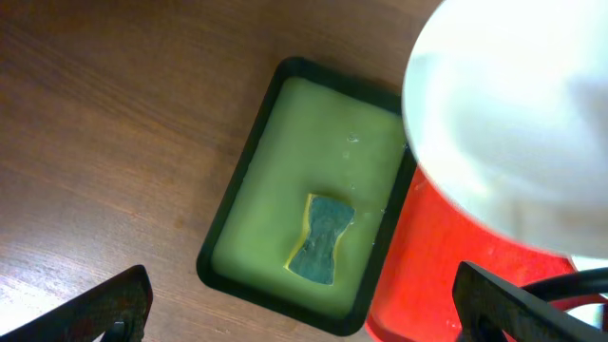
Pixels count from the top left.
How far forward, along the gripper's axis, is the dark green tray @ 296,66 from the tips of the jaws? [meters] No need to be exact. 0.31
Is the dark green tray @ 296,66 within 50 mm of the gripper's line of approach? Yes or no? Yes
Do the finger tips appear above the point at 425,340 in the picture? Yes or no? Yes
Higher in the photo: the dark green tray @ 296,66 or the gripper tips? The dark green tray @ 296,66
